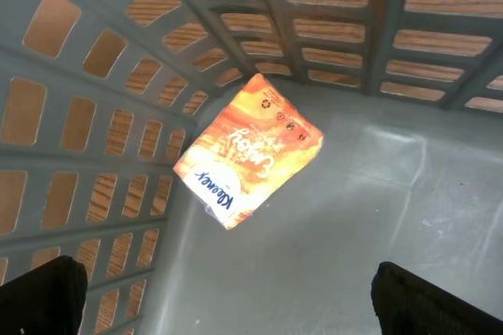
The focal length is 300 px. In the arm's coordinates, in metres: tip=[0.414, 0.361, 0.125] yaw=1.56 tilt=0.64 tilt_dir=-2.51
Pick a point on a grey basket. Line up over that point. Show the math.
Grey basket: at (49, 154)
Spot straight below the gripper: (290, 230)
Gap right in the picture ≈ -0.074 m
Gap up in the picture ≈ 0.039 m
Picture right, in the arm's axes = (cos(yaw), sin(yaw)) = (cos(1.56), sin(1.56)) = (0.011, 1.000)
Picture up, in the arm's axes = (-sin(yaw), cos(yaw)) = (-1.000, 0.011)
Move = gap right × picture right + gap up × picture up = -0.074 × (0.011, 1.000) + 0.039 × (-1.000, 0.011) = (-0.040, -0.074) m
Goal = tip + move = (0.414, 0.361) + (-0.040, -0.074) = (0.374, 0.287) m
Length of the move = √((-0.040)² + (-0.074)²) = 0.084 m
Lined up already (within 0.02 m)? 0.084 ≥ 0.02, so no
